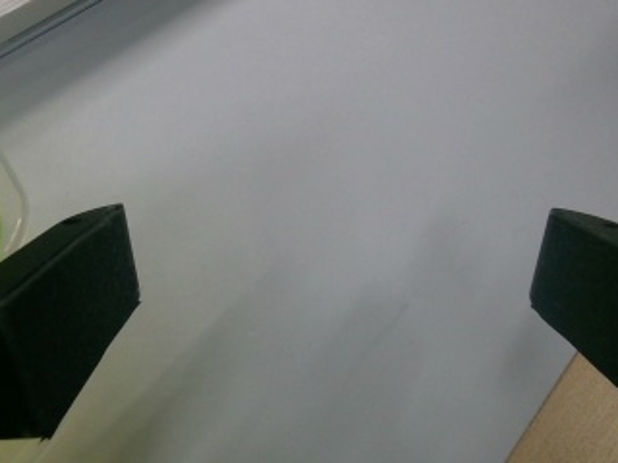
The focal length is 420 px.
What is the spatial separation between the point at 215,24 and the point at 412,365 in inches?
6.77

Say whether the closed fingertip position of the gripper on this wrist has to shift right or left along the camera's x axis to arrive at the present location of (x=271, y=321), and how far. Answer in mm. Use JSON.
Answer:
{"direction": "left", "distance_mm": 20}

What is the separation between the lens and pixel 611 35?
18.6 cm

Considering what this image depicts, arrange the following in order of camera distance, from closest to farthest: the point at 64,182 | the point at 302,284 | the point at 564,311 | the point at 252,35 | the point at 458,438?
the point at 564,311, the point at 458,438, the point at 302,284, the point at 64,182, the point at 252,35

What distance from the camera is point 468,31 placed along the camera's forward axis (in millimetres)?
189

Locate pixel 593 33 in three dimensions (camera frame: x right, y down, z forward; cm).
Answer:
(12.7, -8.8, 18.7)

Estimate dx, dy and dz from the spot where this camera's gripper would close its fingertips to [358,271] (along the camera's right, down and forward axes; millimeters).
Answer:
(7, 11, 25)

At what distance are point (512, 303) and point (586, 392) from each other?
0.098 feet

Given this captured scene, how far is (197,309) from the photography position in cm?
13.1

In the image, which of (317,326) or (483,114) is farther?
(483,114)

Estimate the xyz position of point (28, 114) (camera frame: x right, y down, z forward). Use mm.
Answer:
(-117, -49, 172)

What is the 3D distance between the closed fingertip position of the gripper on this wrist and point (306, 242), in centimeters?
3.2

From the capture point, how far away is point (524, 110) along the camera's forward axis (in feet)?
0.547

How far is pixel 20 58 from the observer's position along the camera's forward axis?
188 mm

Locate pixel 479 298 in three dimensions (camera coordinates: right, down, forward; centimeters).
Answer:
(5.3, 2.1, 13.1)

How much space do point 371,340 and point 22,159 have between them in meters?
0.148

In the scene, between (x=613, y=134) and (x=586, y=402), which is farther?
(x=613, y=134)

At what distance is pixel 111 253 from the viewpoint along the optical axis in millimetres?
84

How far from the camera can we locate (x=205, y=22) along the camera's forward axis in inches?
7.73

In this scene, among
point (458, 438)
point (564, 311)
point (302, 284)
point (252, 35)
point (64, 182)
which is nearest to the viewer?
point (564, 311)

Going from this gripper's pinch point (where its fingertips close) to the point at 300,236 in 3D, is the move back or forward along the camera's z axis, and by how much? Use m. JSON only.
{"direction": "forward", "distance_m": 0.031}

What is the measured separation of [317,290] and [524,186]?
0.084 m

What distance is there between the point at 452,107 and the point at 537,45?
0.182ft

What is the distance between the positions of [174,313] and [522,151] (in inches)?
5.41

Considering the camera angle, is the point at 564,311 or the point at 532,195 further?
the point at 532,195

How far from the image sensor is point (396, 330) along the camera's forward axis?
12.7cm

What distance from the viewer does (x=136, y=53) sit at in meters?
0.188
